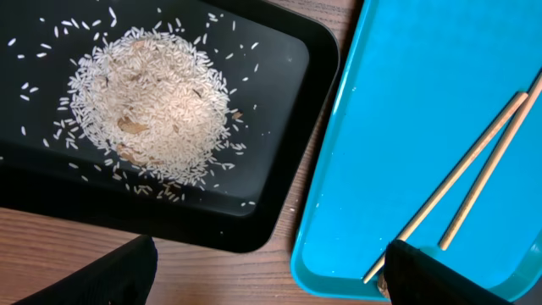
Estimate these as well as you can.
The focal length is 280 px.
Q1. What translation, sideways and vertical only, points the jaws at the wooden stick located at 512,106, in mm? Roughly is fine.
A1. The end effector points straight at the wooden stick located at 512,106 after shifting 219 millimetres to the right and 2 millimetres up.

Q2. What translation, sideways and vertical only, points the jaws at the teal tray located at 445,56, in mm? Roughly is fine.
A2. The end effector points straight at the teal tray after shifting 146 millimetres to the right and 44 millimetres up.

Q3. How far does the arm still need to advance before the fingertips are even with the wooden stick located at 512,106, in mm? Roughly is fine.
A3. The wooden stick located at 512,106 lies ahead of the gripper tips, along the gripper axis, by 171 millimetres.

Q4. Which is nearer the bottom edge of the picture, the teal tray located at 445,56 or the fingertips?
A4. The fingertips are closer to the bottom edge than the teal tray located at 445,56.

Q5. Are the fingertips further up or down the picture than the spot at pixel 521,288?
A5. The fingertips are further up in the picture.

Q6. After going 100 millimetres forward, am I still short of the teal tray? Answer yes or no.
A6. Yes.

